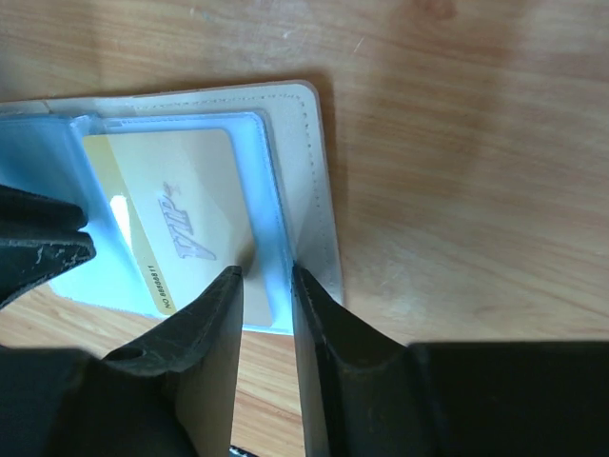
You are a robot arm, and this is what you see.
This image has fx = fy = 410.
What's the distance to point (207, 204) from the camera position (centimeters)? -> About 13.6 cm from the camera.
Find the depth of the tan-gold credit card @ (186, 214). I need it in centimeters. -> It's about 14.1 cm away.
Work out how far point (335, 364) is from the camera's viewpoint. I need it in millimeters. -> It's about 61 mm away.
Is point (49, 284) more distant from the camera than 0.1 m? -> yes
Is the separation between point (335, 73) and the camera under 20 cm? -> yes
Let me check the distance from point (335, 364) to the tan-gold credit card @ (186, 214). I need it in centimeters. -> Best guess: 9.6 cm.
